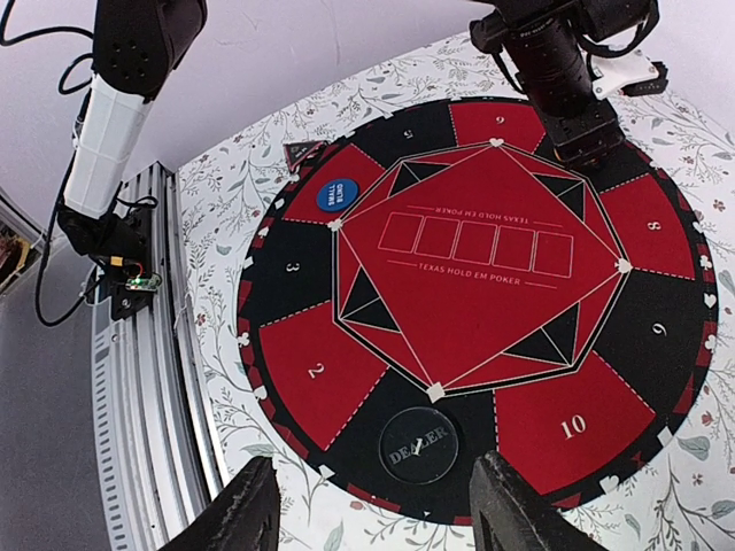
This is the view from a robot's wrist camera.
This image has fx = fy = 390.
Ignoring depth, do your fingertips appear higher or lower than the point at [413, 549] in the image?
higher
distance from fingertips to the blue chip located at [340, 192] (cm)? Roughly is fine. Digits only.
37
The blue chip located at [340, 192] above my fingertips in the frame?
yes
